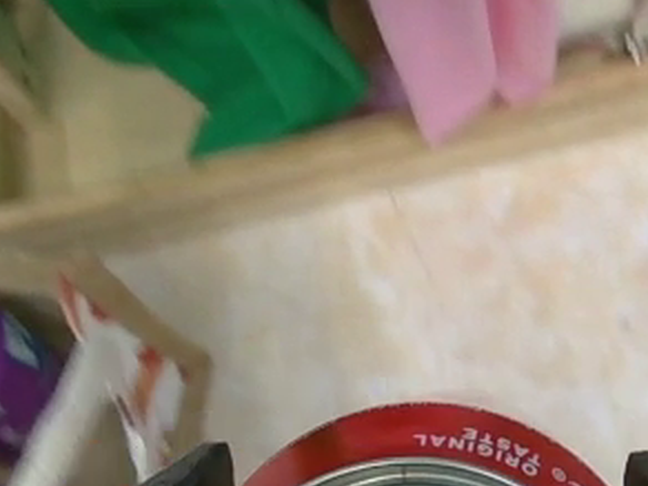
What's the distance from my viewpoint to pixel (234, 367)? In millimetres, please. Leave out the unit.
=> 473
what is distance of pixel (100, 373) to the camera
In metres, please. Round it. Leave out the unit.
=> 0.35
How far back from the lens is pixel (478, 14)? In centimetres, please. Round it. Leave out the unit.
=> 35
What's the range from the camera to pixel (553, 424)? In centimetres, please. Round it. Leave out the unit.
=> 43
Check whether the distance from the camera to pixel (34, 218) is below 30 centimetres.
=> No
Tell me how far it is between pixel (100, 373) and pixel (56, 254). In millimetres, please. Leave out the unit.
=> 164
